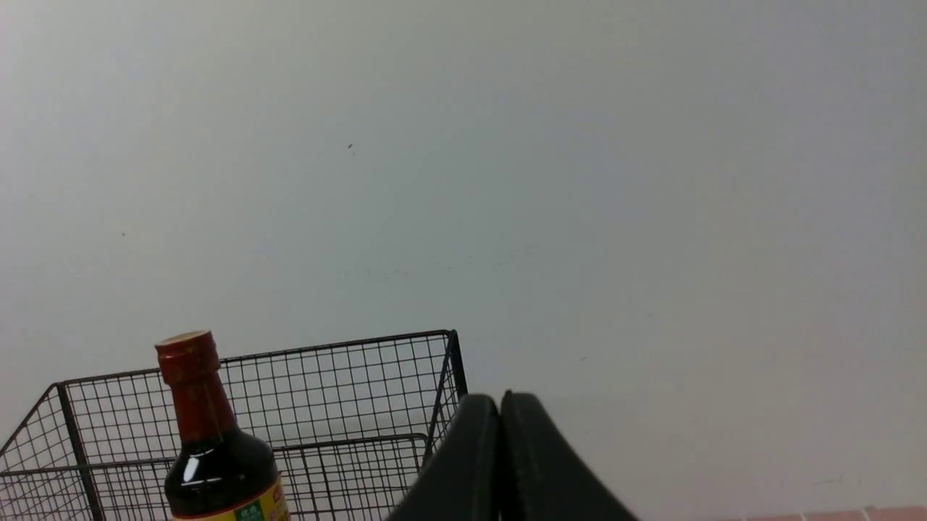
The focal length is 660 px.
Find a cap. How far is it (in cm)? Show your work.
Pixel: (188, 357)
Endpoints: (182, 334), (193, 381)
Size in pixels = sqrt((193 - 182)**2 + (381 - 334)**2) = 48 px
Actual size ~ 2.8 cm
Depth = focal length * actual size / size in pixels = 660 * 2.8 / 48 = 38.5 cm
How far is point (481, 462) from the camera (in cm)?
9.0
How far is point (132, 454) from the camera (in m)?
0.75
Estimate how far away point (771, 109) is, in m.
0.54
